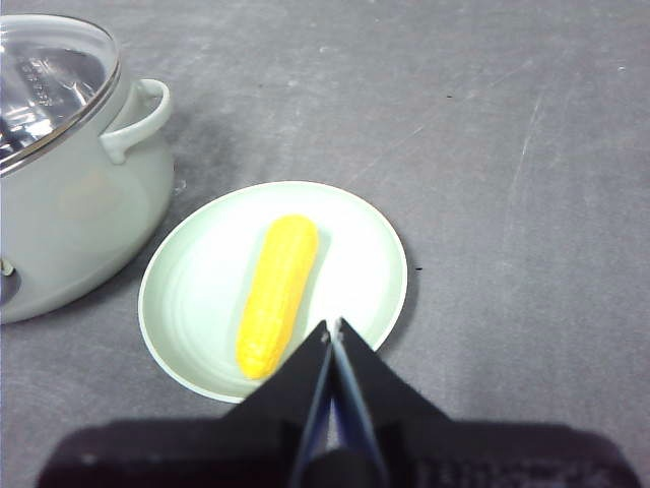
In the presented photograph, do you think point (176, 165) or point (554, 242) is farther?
point (176, 165)

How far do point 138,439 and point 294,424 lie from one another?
0.084ft

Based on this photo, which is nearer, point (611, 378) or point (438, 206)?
point (611, 378)

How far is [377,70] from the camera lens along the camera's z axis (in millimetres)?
561

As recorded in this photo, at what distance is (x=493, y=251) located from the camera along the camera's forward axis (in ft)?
1.225

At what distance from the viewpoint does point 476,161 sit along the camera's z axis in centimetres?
44.4

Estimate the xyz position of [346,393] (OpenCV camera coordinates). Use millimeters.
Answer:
(3, 33, 100)

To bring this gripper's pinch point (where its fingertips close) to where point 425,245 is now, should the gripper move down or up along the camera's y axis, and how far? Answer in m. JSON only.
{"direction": "up", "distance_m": 0.023}

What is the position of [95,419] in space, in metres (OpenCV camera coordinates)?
(-0.159, 0.119, 0.309)

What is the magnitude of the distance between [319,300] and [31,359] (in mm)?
217

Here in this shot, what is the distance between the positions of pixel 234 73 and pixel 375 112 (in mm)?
201

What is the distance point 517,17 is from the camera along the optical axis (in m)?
0.619

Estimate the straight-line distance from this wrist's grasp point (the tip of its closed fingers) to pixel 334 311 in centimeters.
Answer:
21.2

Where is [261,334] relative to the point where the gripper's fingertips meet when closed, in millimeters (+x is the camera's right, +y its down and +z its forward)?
(-46, 34, 164)

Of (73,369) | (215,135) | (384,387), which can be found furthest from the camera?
(215,135)

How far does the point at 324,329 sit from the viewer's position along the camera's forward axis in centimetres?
11.9

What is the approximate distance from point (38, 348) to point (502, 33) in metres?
0.618

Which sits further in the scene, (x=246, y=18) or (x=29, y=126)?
(x=246, y=18)

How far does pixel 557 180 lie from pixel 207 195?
32.6 centimetres

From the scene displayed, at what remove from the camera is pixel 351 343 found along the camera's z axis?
11.1cm

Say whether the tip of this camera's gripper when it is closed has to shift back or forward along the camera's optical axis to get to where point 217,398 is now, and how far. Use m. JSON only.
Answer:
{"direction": "forward", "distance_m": 0.151}

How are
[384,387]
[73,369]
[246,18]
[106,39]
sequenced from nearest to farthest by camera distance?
1. [384,387]
2. [73,369]
3. [106,39]
4. [246,18]

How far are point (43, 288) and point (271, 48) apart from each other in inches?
17.09

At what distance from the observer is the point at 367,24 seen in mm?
640

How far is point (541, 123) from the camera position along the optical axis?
47.2 cm

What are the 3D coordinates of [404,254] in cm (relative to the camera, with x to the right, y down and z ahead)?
(5.9, 1.0, 37.9)

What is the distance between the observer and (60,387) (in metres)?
0.325
